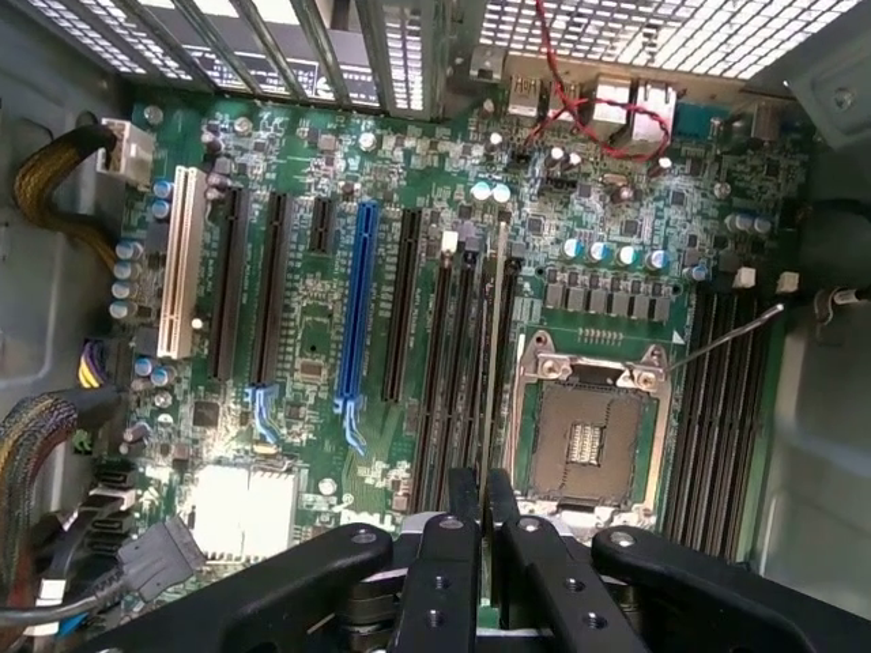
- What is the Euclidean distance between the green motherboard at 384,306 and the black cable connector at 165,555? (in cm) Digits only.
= 13.3
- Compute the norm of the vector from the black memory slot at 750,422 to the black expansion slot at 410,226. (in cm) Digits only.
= 18.8
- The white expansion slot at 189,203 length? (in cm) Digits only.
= 8.4
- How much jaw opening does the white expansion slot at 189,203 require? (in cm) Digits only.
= 1.3
